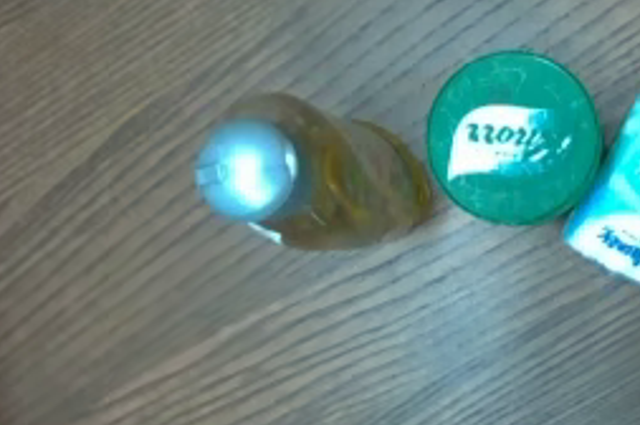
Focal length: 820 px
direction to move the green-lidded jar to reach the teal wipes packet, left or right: right
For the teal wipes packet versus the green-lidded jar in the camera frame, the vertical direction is down.
